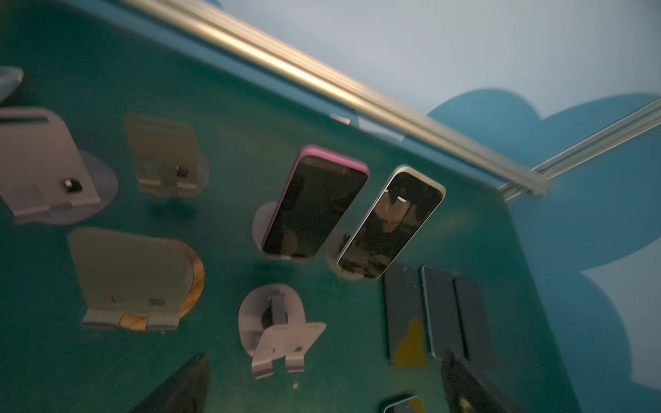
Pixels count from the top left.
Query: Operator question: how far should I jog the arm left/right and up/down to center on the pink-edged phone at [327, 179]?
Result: Right by 0.3 centimetres; up by 3.1 centimetres.
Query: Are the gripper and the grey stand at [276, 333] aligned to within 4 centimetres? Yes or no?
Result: No.
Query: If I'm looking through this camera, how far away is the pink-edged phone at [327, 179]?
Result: Roughly 20.8 centimetres.
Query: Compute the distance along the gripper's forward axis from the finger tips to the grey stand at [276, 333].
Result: Roughly 8.4 centimetres.
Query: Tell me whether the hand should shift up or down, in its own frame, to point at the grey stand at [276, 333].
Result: Down.
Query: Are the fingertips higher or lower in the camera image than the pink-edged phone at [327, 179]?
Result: Lower.
